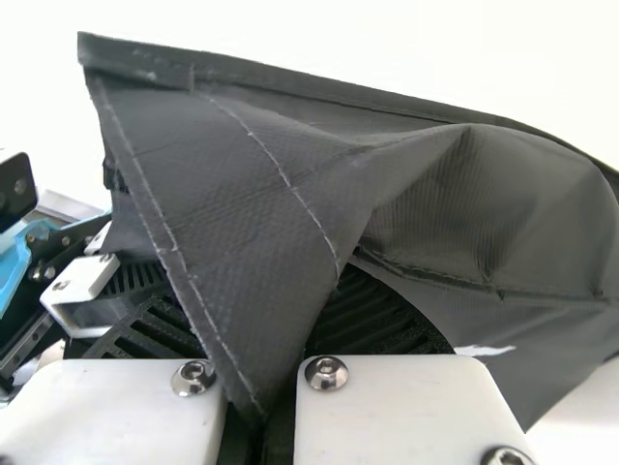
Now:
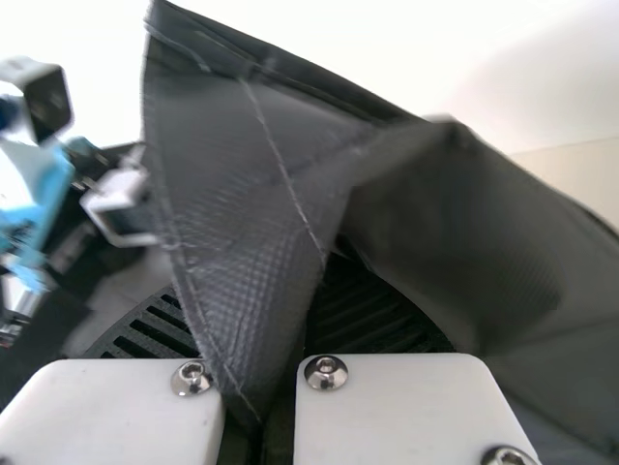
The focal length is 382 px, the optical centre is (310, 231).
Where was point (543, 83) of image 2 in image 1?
[541, 32]
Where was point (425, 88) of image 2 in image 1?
[439, 48]
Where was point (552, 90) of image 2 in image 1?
[549, 37]
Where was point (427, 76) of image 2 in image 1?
[443, 35]
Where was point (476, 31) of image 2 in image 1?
out of view
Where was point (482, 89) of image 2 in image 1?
[489, 43]
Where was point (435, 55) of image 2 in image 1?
[453, 13]
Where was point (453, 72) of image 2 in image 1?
[466, 28]
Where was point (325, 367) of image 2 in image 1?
on the gripper
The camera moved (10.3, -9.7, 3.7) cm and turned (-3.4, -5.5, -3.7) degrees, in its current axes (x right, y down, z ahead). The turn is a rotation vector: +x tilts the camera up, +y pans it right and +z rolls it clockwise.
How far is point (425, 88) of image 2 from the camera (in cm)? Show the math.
In image 1: (439, 48)
Lens distortion: small
Without the rotation = (439, 48) rotated by (3.4, 5.5, 3.7) degrees = (500, 22)
Shift in x = 500 − 425 = 75 px
Pixels from centre = 500 − 310 = 190 px
Depth = (focal length × move right − pixels from centre × move ahead) ÷ shift = (382 × 10.3 − 190 × 3.7) ÷ 75 = (3934.6 − 703) ÷ 75 = 3231.6 ÷ 75 = 43.1 cm
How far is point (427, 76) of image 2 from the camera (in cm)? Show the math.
In image 1: (443, 35)
Lens distortion: small
Without the rotation = (443, 35) rotated by (3.4, 5.5, 3.7) degrees = (505, 7)
Shift in x = 505 − 427 = 78 px
Pixels from centre = 505 − 310 = 195 px
Depth = (focal length × move right − pixels from centre × move ahead) ÷ shift = (382 × 10.3 − 195 × 3.7) ÷ 78 = (3934.6 − 721.5) ÷ 78 = 3213.1 ÷ 78 = 41.2 cm
